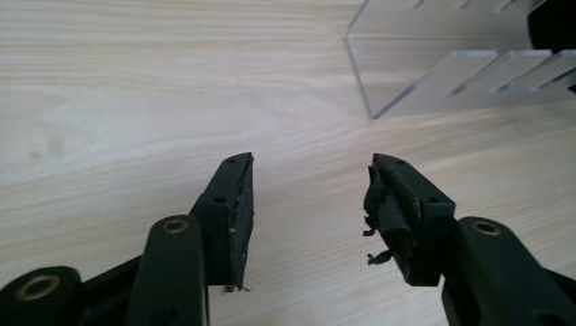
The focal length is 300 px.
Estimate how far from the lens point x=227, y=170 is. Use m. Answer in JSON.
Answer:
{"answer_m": 0.093}
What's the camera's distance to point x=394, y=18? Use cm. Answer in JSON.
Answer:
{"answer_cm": 22.7}
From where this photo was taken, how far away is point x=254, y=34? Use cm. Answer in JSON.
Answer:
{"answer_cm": 18.5}
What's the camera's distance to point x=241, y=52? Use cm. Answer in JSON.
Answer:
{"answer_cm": 17.9}
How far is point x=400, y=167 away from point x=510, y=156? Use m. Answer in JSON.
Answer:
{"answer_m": 0.177}
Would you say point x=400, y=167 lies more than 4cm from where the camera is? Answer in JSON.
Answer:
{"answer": true}
